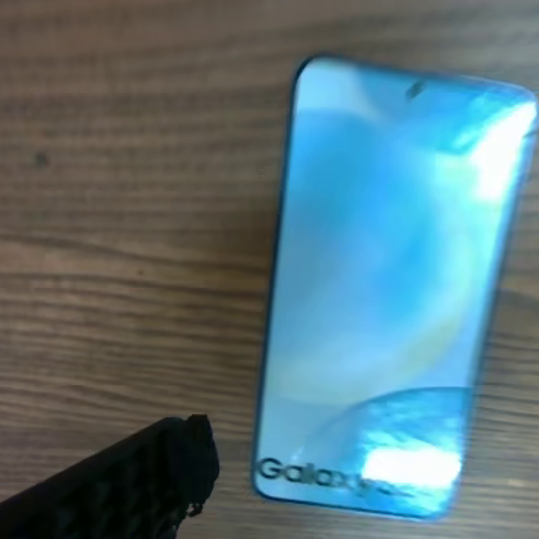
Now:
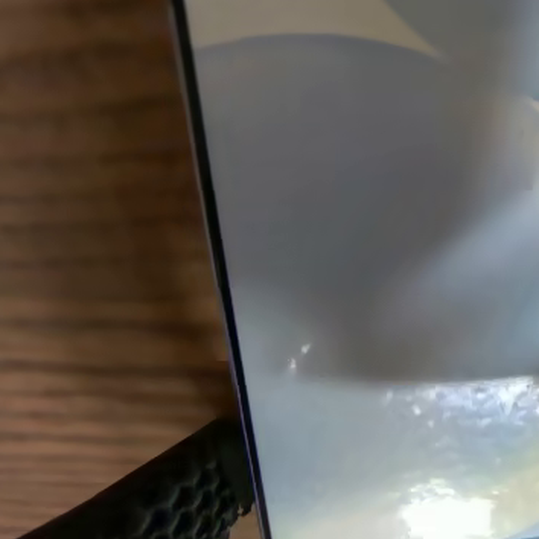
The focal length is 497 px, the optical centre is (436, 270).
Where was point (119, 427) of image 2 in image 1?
[220, 330]
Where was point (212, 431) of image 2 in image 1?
on the gripper
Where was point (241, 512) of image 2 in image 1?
on the gripper
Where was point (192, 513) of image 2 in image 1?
on the gripper
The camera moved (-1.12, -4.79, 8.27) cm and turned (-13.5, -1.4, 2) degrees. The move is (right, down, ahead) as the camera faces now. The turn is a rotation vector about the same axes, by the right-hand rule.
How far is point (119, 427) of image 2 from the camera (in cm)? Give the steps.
In image 1: (220, 330)
Lens distortion: small
Without the rotation = (220, 330) rotated by (13.5, 1.4, -2) degrees = (235, 220)
Shift in y = 220 - 427 = -207 px
Pixels from centre = 220 - 270 = -50 px
Depth = (focal length * move down - pixels from centre * move ahead) / shift = (497 * (-4.79) - (-50) * 8.27) / (-207) = (-2380.63 - (-413.5)) / (-207) = -1967.13 / (-207) = 9.5 cm
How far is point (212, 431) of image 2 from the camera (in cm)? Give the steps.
In image 1: it moves with the camera, so can't triangulate
Depth: about 8.2 cm
